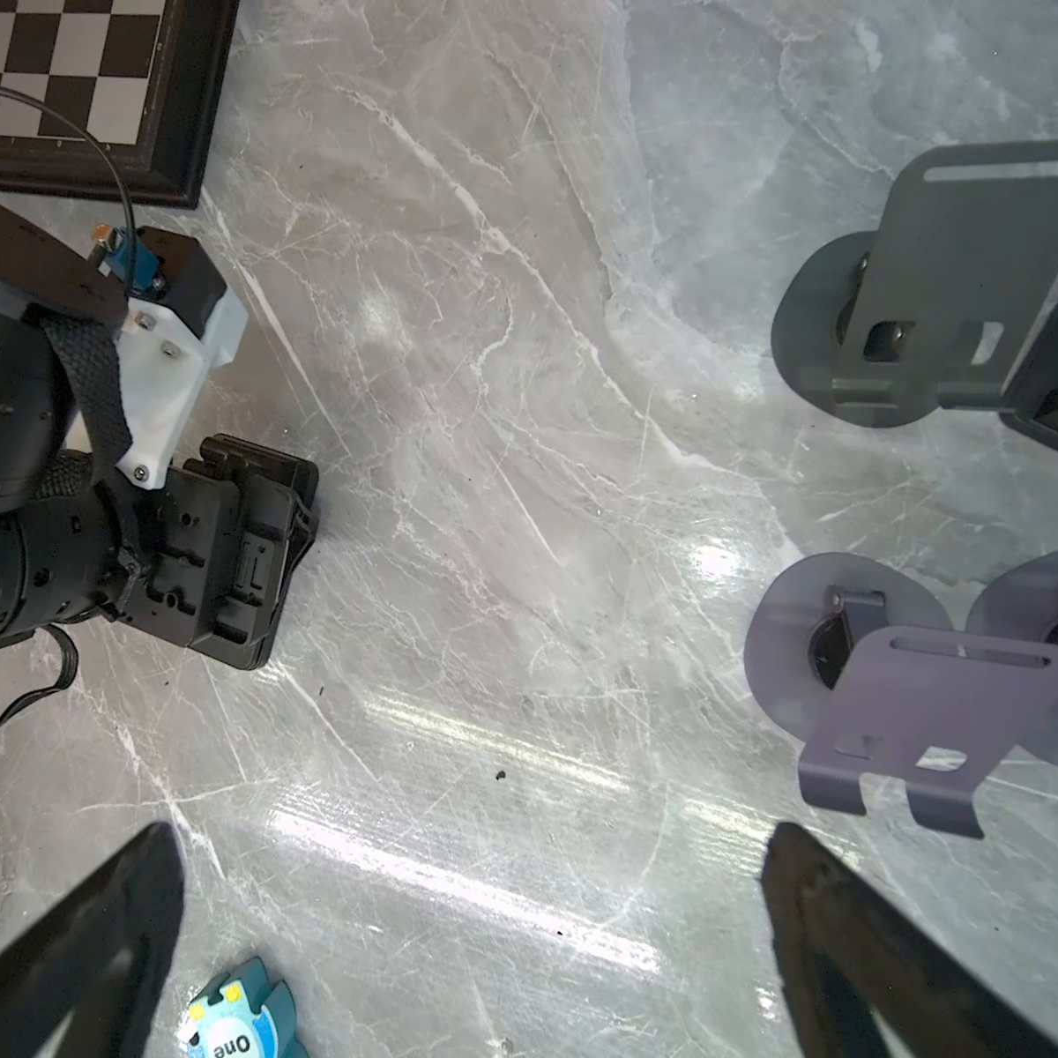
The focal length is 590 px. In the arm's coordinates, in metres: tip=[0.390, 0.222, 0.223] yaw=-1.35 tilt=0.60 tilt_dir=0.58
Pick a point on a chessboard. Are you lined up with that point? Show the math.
Chessboard: at (122, 63)
Spot straight below the gripper: (573, 666)
Error right in the picture ≈ -0.250 m
Error up in the picture ≈ 0.312 m
Picture right, in the arm's axes = (cos(yaw), sin(yaw)) = (cos(-1.35), sin(-1.35)) = (0.219, -0.976)
Picture up, in the arm's axes = (-sin(yaw), cos(yaw)) = (0.976, 0.219)
Move = error right × picture right + error up × picture up = -0.250 × (0.219, -0.976) + 0.312 × (0.976, 0.219) = (0.250, 0.312) m
Target = tip + move = (0.390, 0.222) + (0.250, 0.312) = (0.640, 0.534) m
Distance to move = √(0.250² + 0.312²) = 0.400 m
Lined up (within 0.02 m)? 0.400 ≥ 0.02, so no
